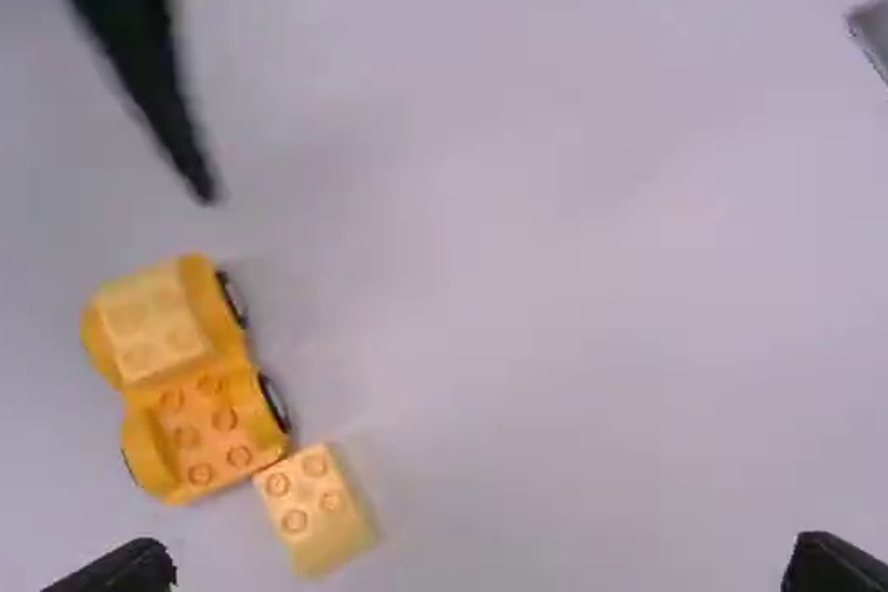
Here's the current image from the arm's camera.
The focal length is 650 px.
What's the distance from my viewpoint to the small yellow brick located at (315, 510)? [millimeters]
Its depth is about 256 millimeters.
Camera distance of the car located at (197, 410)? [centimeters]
About 25.9 centimeters from the camera.
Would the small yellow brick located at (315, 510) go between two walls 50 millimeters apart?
yes
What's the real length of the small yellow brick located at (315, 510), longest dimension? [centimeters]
Estimated 4.9 centimeters.
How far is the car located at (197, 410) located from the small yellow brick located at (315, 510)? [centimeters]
About 6.2 centimeters, straight-line.
